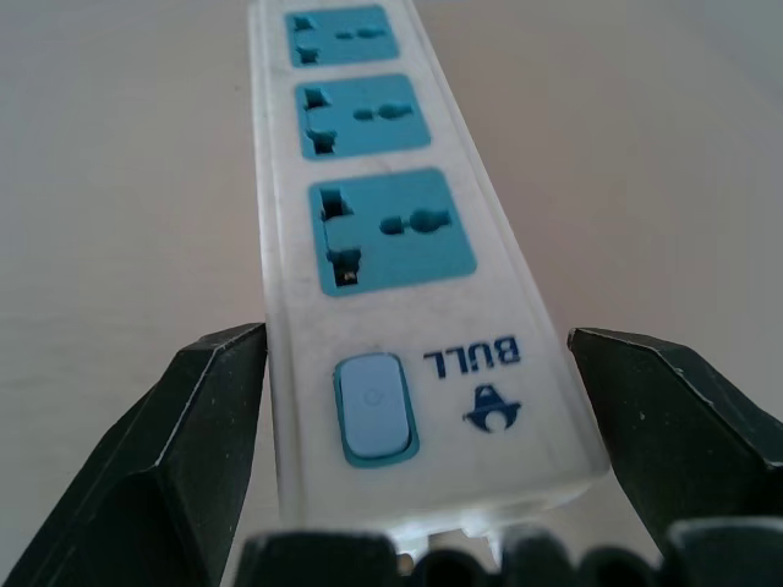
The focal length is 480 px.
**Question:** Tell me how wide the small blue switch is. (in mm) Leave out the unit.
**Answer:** 13

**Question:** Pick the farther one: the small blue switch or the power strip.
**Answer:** power strip

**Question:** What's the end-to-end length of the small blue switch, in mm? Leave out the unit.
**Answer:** 19

